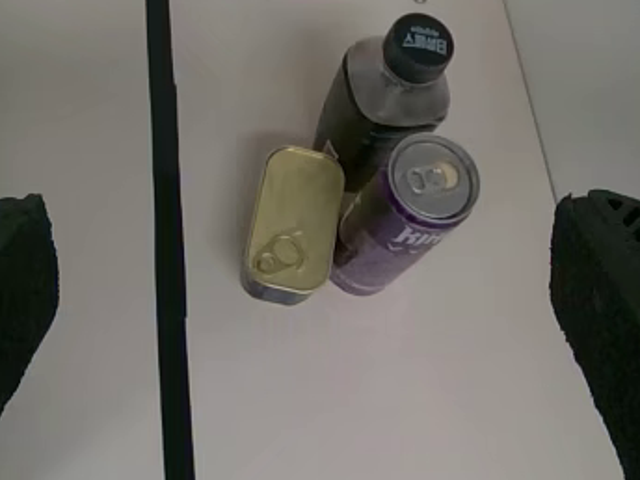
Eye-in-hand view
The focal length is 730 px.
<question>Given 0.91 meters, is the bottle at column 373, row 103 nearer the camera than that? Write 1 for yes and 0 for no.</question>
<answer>1</answer>
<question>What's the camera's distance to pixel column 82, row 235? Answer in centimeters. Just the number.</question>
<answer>50.1</answer>
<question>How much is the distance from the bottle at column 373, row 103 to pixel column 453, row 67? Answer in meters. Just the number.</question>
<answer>0.206</answer>
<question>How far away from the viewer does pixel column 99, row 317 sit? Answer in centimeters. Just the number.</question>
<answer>48.7</answer>
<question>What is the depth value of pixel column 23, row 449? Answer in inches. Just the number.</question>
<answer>17.8</answer>
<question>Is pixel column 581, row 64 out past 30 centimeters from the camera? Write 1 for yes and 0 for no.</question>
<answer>1</answer>
